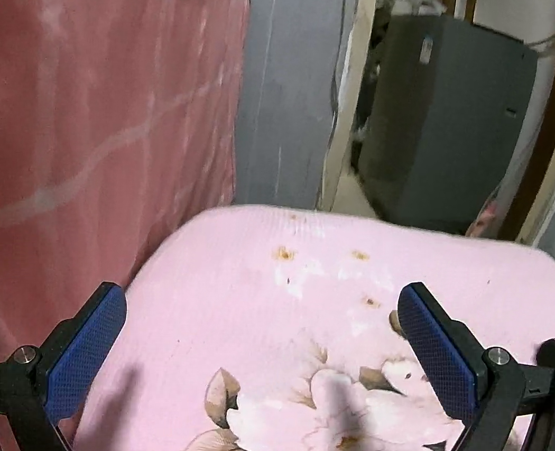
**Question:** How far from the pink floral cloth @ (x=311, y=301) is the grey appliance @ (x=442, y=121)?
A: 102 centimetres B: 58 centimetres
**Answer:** A: 102 centimetres

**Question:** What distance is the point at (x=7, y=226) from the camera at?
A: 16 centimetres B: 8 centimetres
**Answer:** B: 8 centimetres

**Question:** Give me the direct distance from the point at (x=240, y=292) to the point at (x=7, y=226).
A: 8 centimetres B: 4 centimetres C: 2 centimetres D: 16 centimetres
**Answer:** D: 16 centimetres

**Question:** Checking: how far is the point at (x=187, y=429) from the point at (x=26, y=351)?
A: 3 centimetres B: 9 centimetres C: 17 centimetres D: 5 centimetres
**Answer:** B: 9 centimetres

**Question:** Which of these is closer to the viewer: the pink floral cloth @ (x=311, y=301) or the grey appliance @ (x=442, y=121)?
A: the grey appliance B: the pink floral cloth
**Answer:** B: the pink floral cloth

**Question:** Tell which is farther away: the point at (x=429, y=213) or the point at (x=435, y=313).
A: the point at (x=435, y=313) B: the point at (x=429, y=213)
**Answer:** B: the point at (x=429, y=213)

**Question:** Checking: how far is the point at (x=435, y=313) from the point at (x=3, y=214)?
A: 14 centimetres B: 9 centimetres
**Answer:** A: 14 centimetres

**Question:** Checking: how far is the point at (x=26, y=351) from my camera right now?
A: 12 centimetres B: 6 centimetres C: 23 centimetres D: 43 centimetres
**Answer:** B: 6 centimetres

